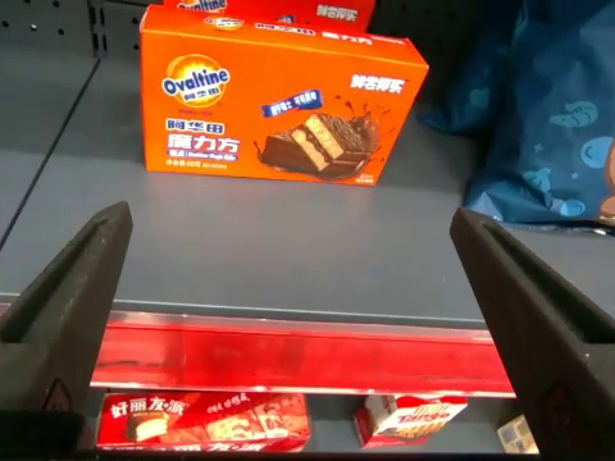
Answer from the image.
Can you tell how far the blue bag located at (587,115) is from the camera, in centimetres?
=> around 30.1 cm
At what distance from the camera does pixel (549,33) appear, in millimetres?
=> around 322 mm
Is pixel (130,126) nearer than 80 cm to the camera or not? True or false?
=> true
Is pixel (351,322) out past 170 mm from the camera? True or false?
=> true
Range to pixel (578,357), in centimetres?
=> around 7.8 cm
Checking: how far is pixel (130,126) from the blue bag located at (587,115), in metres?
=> around 0.332 m
